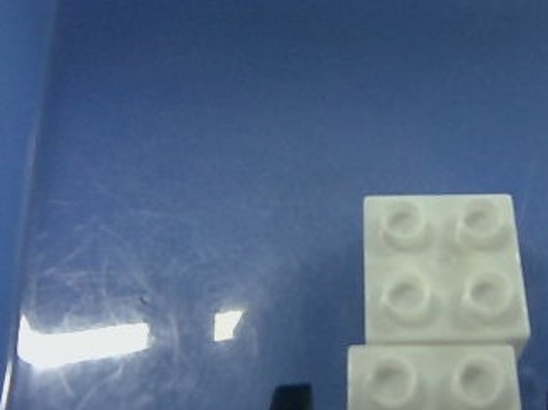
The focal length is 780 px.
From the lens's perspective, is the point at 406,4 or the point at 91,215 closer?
the point at 91,215

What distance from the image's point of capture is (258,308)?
17.8cm

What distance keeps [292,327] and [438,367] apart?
0.039m

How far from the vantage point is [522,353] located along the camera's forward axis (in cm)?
16.7

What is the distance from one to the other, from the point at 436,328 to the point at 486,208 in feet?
0.095

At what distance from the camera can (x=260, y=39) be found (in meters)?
0.216

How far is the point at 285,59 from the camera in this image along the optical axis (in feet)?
0.696

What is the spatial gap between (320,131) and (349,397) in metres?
0.076

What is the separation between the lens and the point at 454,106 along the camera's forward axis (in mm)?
200

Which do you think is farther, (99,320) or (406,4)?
(406,4)

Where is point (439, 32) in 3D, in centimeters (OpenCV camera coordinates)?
(4.6, -4.8, 21.2)

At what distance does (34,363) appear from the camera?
0.177 meters

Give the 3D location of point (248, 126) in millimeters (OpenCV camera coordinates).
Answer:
(-6, -20, 202)

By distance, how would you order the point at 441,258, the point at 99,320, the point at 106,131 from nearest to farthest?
the point at 441,258
the point at 99,320
the point at 106,131

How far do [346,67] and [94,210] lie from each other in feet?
0.244

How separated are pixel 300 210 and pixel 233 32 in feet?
0.197

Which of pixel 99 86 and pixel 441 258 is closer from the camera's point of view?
pixel 441 258

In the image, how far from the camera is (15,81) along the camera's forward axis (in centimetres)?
20.8

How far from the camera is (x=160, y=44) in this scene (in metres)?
0.218

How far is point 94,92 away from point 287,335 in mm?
86

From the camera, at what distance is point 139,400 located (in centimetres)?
17.0

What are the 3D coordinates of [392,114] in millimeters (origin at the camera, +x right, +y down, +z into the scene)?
(31, -23, 200)

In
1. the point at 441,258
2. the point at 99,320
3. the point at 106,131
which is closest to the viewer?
the point at 441,258
